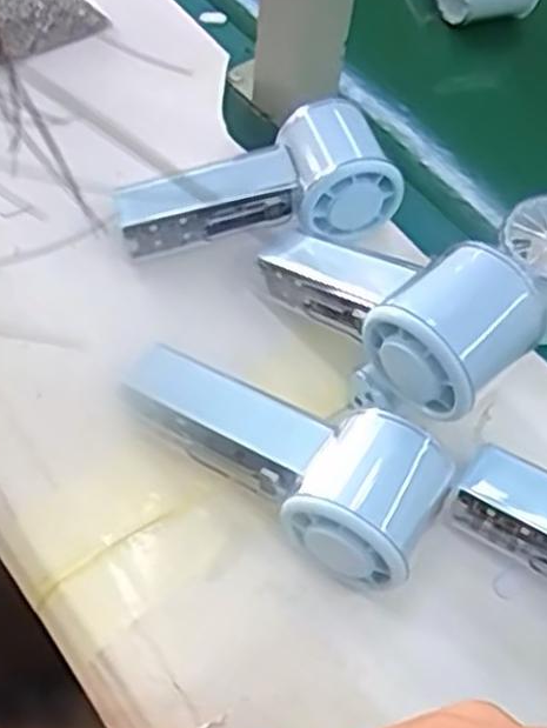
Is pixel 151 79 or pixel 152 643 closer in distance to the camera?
pixel 152 643

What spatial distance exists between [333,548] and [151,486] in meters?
0.09

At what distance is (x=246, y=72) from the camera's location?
1.789ft

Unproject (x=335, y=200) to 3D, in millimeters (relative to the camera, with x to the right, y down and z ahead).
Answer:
(33, -85, 456)

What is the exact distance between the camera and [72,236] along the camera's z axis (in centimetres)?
47.3

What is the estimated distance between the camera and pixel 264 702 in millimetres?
349

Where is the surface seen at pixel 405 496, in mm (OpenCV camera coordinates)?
(58, 58, 382)

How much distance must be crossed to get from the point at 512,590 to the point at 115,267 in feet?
0.84

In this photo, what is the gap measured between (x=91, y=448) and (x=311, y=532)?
0.11m

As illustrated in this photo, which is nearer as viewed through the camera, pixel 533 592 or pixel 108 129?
pixel 533 592

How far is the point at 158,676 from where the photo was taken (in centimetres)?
35.3

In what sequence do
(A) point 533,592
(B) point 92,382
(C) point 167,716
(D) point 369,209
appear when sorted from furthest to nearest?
(D) point 369,209
(B) point 92,382
(A) point 533,592
(C) point 167,716

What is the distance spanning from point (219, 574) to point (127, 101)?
306 millimetres

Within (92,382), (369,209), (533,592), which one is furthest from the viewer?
(369,209)

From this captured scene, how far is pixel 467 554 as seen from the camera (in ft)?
1.31

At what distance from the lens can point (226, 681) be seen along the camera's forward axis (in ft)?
1.16

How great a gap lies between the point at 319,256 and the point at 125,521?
0.17 m

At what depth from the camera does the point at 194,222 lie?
18.20 inches

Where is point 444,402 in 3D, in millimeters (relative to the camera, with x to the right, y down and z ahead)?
(71, 16, 363)

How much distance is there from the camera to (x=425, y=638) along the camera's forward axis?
37.2 cm

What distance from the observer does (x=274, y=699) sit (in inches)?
13.82

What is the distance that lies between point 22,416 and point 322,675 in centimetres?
17.9

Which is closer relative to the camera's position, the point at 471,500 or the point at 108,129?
the point at 471,500
